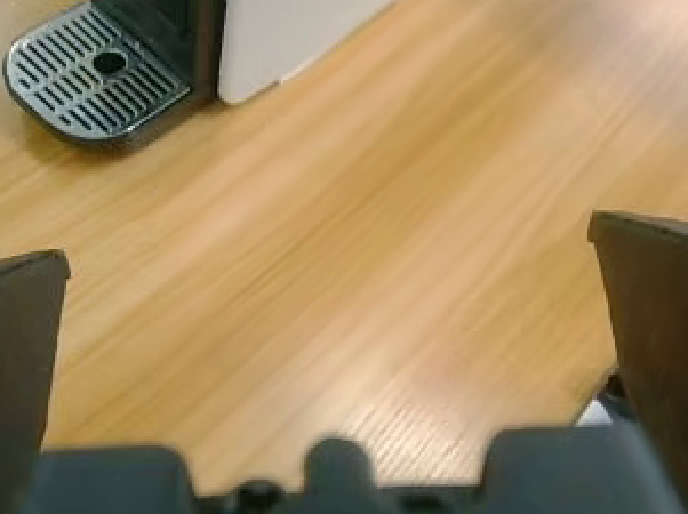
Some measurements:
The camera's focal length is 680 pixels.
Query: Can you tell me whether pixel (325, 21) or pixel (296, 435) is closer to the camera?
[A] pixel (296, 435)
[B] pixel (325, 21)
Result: [A] pixel (296, 435)
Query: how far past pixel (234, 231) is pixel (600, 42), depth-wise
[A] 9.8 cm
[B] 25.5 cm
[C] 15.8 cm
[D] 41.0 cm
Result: [C] 15.8 cm
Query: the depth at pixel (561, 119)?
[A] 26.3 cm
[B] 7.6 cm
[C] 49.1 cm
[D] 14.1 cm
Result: [C] 49.1 cm
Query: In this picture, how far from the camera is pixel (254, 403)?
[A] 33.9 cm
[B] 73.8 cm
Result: [A] 33.9 cm
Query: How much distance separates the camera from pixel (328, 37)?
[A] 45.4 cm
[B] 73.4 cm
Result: [A] 45.4 cm
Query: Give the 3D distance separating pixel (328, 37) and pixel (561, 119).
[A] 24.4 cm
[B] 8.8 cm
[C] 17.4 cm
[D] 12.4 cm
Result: [C] 17.4 cm
